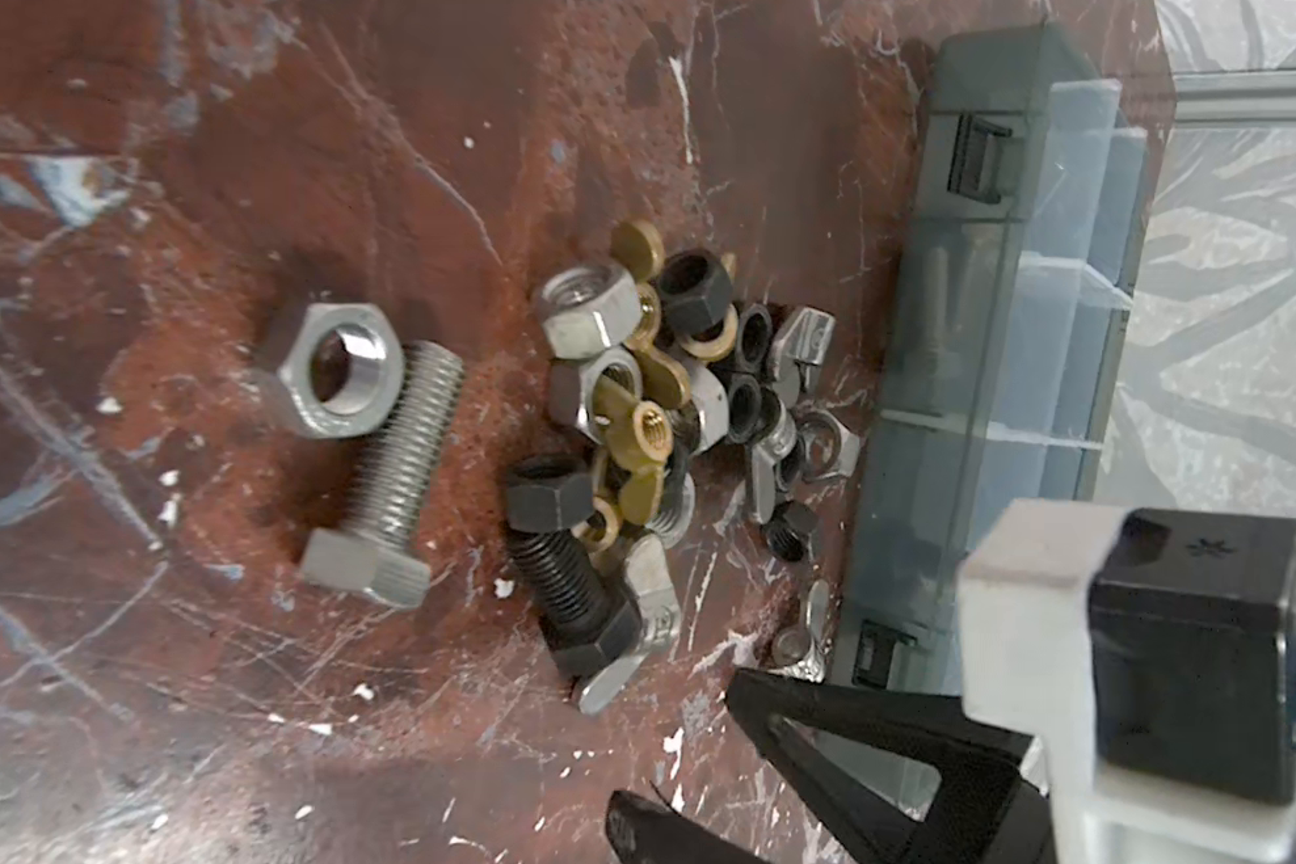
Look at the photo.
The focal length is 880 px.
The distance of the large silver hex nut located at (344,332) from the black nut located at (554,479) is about 0.060 meters.
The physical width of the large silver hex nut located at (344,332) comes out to 0.028 meters.
